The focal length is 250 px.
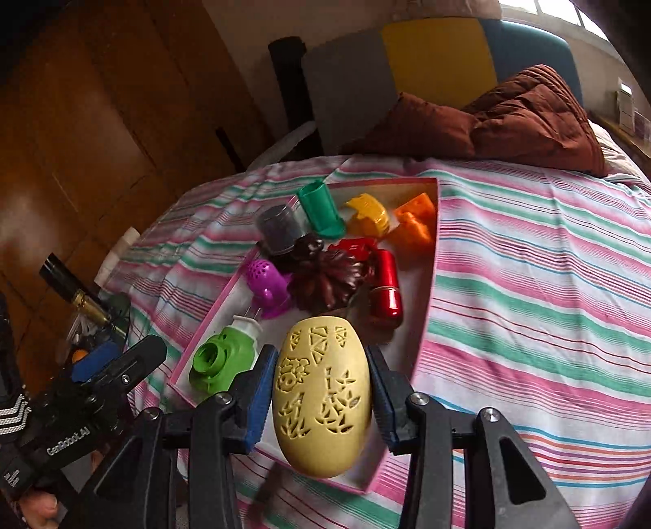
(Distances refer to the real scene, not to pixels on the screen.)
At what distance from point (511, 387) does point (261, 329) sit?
0.667 feet

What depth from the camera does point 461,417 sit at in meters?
0.07

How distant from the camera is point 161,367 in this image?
0.24 meters

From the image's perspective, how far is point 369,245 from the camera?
0.23m

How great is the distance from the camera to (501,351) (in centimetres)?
13.8

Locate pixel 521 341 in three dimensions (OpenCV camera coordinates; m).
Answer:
(0.148, 0.042, 0.136)

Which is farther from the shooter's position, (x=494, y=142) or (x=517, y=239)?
(x=494, y=142)

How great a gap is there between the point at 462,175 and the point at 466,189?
0.148ft

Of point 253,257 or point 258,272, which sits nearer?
point 258,272

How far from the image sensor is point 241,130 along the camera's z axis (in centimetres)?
114.7

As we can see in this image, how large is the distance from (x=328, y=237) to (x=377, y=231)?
0.198ft

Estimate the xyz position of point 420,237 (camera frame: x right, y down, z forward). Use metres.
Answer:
(0.088, -0.041, 0.202)

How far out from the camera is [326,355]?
0.10 m

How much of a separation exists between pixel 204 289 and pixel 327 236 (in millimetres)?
183

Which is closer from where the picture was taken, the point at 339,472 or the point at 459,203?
the point at 339,472

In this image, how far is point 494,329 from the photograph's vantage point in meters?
0.15

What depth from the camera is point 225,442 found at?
61mm
